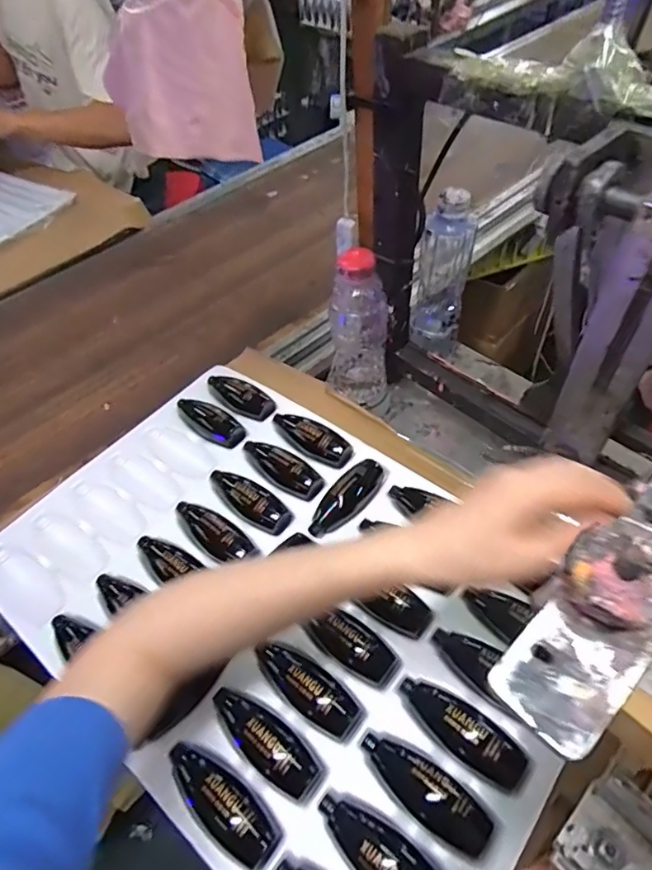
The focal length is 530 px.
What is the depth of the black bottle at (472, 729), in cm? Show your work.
Edge pixels: (404, 680), (522, 779)
Actual size ≈ 11.7 cm
Apparent size = √((522 - 404)² + (779 - 680)²) = 154 px
Distance from the camera = focal length · actual size / apparent size = 530 · 11.7 / 154 = 40.3 cm
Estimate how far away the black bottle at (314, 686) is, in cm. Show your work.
Edge pixels: (262, 645), (353, 729)
Actual size ≈ 10.1 cm
Apparent size = √((353 - 262)² + (729 - 645)²) = 124 px
Distance from the camera = focal length · actual size / apparent size = 530 · 10.1 / 124 = 43.2 cm
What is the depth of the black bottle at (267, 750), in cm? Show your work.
Edge pixels: (216, 692), (312, 788)
Actual size ≈ 10.5 cm
Apparent size = √((312 - 216)² + (788 - 692)²) = 136 px
Distance from the camera = focal length · actual size / apparent size = 530 · 10.5 / 136 = 40.9 cm
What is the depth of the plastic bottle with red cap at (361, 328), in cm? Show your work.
Edge pixels: (361, 246), (358, 405)
Actual size ≈ 18.2 cm
Apparent size = √((361 - 358)² + (405 - 246)²) = 159 px
Distance from the camera = focal length · actual size / apparent size = 530 · 18.2 / 159 = 60.7 cm
